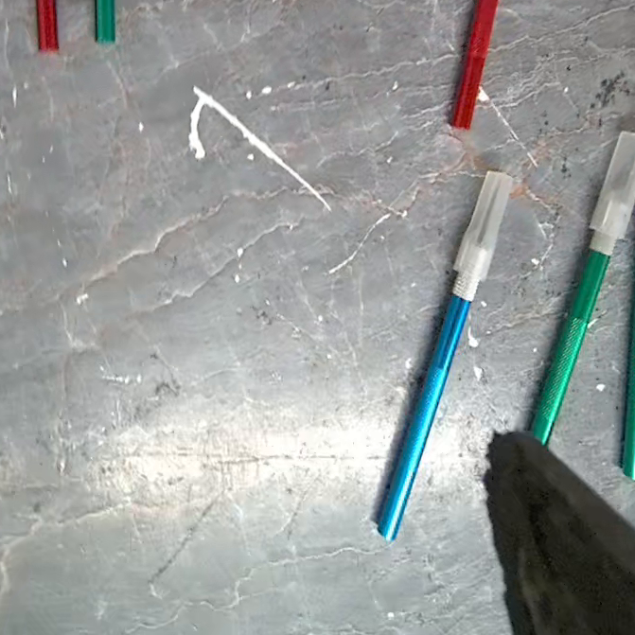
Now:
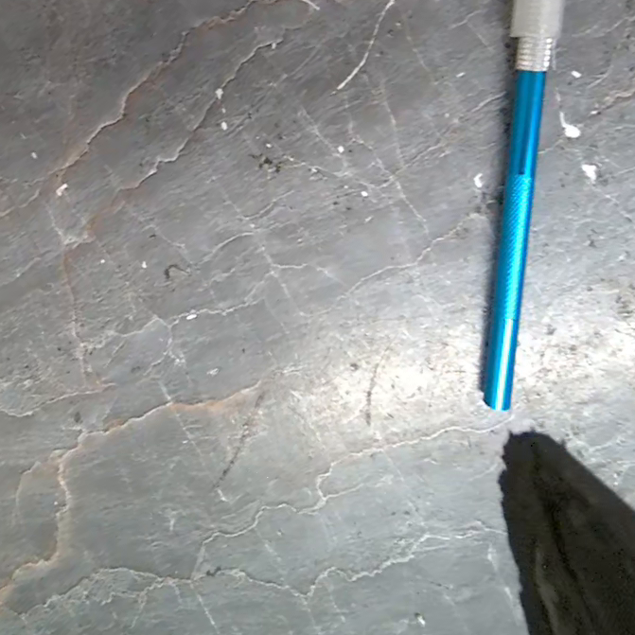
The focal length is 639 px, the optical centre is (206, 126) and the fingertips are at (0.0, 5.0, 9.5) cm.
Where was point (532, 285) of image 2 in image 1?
[428, 447]
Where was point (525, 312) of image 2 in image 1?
[420, 466]
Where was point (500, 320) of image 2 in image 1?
[402, 469]
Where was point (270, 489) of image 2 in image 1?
[195, 588]
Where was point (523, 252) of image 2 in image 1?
[430, 421]
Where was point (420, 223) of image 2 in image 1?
[362, 387]
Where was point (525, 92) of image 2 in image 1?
[454, 310]
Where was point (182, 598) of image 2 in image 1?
out of view
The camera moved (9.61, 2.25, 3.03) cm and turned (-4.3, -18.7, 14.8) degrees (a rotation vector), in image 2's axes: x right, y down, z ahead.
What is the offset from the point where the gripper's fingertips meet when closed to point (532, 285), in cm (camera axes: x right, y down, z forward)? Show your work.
Same point in image 1: (428, 447)
Lens distortion: small
With the camera's turn undone = (428, 447) rotated by (4.3, 18.7, -14.8) degrees = (777, 343)
Disparity in x = 777 − 532 = 245 px
Pixels from centre = 777 − 206 = 571 px
Depth = (focal length × move right − pixels from centre × move ahead) ÷ disparity = (639 × 9.61 − 571 × 3.03) ÷ 245 = (6140.79 − 1730.13) ÷ 245 = 4410.66 ÷ 245 = 18.0 cm
Right of the camera ≈ 9.2 cm
Down from the camera ≈ 4.2 cm
Offset = (right, down, depth) − fingertips = (9.2, 4.2, 18.0) − (0.0, 5.0, 9.5) = (9.2, -0.8, 8.5) cm
Would closing now pinch that exact spot? no
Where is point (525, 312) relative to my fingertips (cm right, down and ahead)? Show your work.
Same point in image 1: (420, 466)
Lens distortion: small
With the camera's turn undone = (420, 466) rotated by (4.3, 18.7, -14.8) degrees = (771, 365)
Disparity in x = 771 − 525 = 246 px
Pixels from centre = 771 − 206 = 565 px
Depth = (focal length × move right − pixels from centre × move ahead) ÷ disparity = (639 × 9.61 − 565 × 3.03) ÷ 246 = (6140.79 − 1711.95) ÷ 246 = 4428.84 ÷ 246 = 18.0 cm
Right of the camera ≈ 9.0 cm
Down from the camera ≈ 4.9 cm
Offset = (right, down, depth) − fingertips = (9.0, 4.9, 18.0) − (0.0, 5.0, 9.5) = (9.0, -0.1, 8.5) cm
Would closing now pinch that exact spot? no
